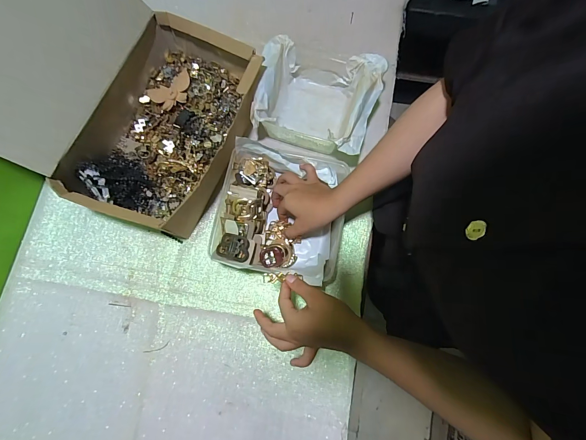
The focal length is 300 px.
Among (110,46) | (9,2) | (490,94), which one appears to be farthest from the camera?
(110,46)

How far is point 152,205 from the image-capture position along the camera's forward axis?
518 millimetres

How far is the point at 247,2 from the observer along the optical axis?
2.025 feet

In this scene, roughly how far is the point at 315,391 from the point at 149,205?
0.412m

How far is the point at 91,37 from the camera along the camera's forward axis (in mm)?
431

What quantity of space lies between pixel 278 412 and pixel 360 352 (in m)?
0.218

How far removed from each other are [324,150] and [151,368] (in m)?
0.469

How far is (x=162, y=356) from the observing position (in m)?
0.478

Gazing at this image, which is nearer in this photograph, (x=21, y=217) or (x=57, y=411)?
(x=57, y=411)

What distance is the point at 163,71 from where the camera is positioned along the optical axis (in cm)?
53.9

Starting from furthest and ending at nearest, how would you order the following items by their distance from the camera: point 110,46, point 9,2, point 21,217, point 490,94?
point 21,217, point 110,46, point 9,2, point 490,94

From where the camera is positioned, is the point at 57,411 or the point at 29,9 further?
the point at 57,411

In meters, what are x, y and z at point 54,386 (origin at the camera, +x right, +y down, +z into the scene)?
(-0.371, 0.260, 0.463)

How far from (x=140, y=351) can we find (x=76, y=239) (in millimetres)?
223

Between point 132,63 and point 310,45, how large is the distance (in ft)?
1.125

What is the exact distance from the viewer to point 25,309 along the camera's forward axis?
0.481 meters

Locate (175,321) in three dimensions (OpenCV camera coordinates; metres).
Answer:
(-0.194, 0.166, 0.489)

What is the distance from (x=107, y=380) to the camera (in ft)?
1.537

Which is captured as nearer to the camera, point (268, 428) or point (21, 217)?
point (268, 428)

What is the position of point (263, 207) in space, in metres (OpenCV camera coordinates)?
(-0.050, -0.021, 0.511)

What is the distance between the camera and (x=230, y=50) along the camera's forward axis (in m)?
0.485

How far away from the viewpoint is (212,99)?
0.522 meters

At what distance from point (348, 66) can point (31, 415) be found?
2.478 ft
